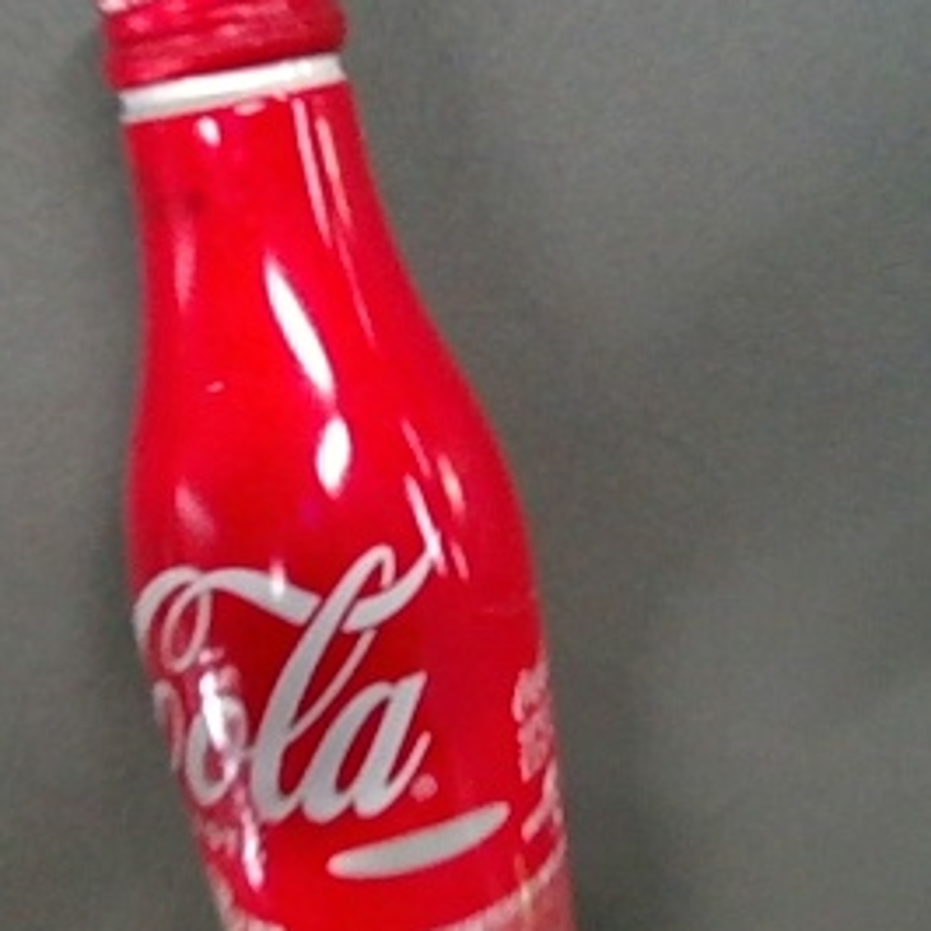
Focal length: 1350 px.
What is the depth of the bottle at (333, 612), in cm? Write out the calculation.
Physical size ≈ 4.7 cm
Edges: (140, 645), (530, 580)
Size in the image = √((530 - 140)² + (645 - 580)²) = 395 px
Distance from the camera = focal length · physical size / size in the image = 1350 · 4.7 / 395 = 16.1 cm
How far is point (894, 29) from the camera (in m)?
0.183
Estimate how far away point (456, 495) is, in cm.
15.3
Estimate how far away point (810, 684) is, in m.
0.211
